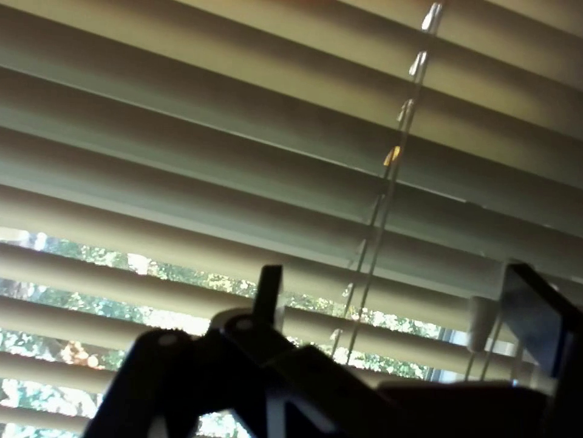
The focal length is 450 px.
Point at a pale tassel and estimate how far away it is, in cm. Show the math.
Location: (481, 323)
Edge pixels: (481, 351), (484, 297)
Apparent size = sqrt((484 - 481)^2 + (351 - 297)^2) = 54 px
Physical size ≈ 2.6 cm
Distance from the camera = focal length * physical size / apparent size = 450 * 2.6 / 54 = 21.7 cm
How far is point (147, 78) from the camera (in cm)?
16.5
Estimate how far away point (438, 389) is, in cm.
9.5
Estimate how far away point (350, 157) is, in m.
0.18
